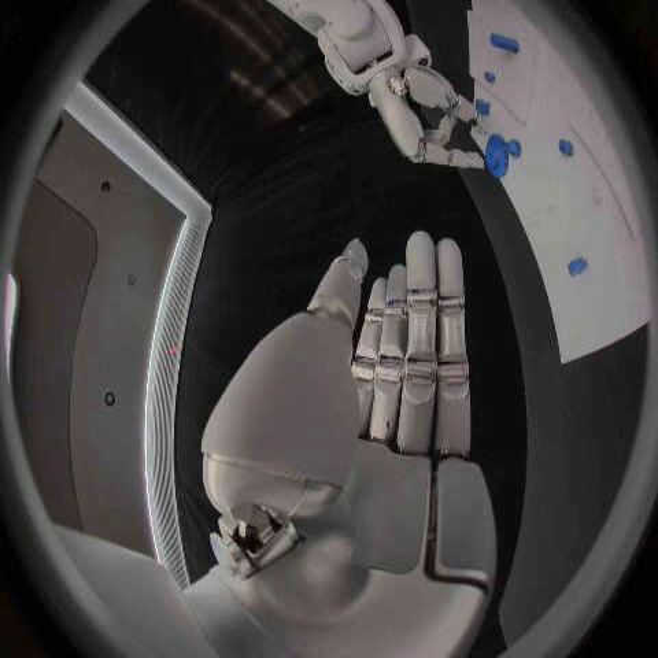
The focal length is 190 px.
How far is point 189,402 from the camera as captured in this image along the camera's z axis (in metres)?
0.98

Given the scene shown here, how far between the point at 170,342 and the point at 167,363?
0.14m

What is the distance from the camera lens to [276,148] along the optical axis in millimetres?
1275

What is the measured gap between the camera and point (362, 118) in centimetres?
101.5

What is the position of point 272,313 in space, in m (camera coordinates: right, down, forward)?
(-0.285, -0.063, 0.874)

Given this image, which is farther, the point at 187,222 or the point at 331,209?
the point at 187,222

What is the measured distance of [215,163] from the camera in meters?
1.33

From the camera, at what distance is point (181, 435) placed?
3.101ft

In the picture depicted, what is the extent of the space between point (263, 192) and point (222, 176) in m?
0.69

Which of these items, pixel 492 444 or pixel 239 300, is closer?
pixel 492 444

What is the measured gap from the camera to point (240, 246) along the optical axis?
1160 millimetres

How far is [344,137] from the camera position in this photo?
1.04m

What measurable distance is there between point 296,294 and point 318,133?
113.4 cm

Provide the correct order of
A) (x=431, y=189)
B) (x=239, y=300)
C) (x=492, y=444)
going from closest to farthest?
(x=492, y=444) < (x=431, y=189) < (x=239, y=300)

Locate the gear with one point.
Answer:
[496,152]

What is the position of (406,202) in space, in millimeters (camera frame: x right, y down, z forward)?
(326, -450, 728)

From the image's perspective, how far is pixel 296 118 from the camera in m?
1.10

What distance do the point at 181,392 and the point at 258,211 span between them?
3.787 ft
